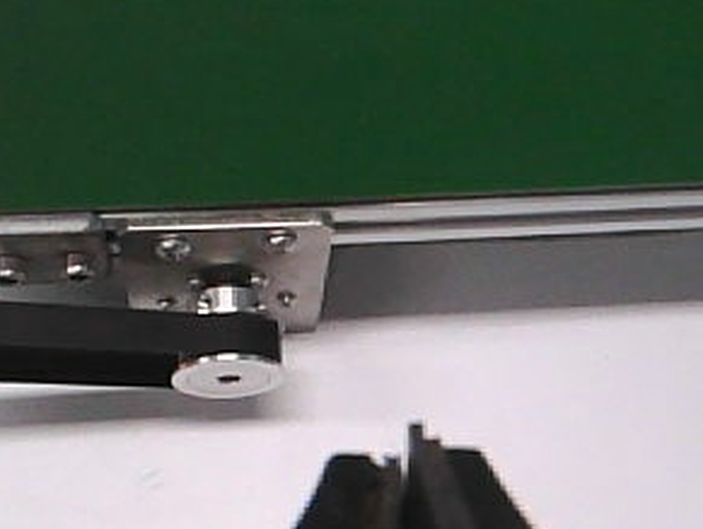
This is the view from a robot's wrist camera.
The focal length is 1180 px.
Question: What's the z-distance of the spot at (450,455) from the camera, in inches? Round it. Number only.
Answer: 5

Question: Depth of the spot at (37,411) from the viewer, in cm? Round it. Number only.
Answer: 32

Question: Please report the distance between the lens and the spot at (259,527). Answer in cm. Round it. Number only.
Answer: 31

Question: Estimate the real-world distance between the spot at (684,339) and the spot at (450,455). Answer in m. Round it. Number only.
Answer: 0.24

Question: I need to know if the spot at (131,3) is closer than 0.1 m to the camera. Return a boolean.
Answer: false

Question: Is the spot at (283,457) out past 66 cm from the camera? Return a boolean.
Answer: false

